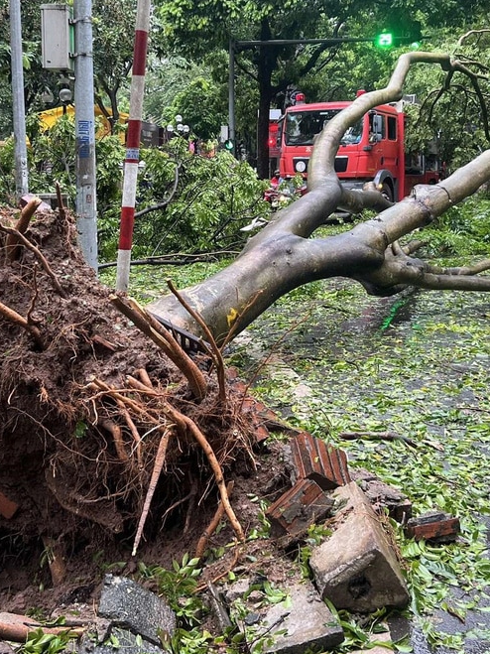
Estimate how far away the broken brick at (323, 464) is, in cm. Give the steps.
Opposite edges: (290, 452), (351, 477)
Actual size ~ 24.8 cm
Size in pixels = sqrt((351 - 290)**2 + (477 - 452)**2) = 66 px
Focal length ~ 760 px
Depth = focal length * actual size / size in pixels = 760 * 24.8 / 66 = 285.6 cm
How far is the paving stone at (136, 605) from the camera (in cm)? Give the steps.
Opposite edges: (101, 591), (175, 627)
Actual size ~ 24.8 cm
Size in pixels = sqrt((175 - 101)**2 + (627 - 591)**2) = 82 px
Depth = focal length * actual size / size in pixels = 760 * 24.8 / 82 = 229.9 cm
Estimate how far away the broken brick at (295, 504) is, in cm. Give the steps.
Opposite edges: (272, 533), (323, 490)
Actual size ~ 23.4 cm
Size in pixels = sqrt((323 - 272)**2 + (533 - 490)**2) = 67 px
Depth = focal length * actual size / size in pixels = 760 * 23.4 / 67 = 265.4 cm
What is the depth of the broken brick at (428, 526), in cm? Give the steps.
Opposite edges: (404, 527), (460, 527)
Actual size ~ 20.4 cm
Size in pixels = 460 - 404 = 56 px
Depth = focal length * actual size / size in pixels = 760 * 20.4 / 56 = 276.9 cm
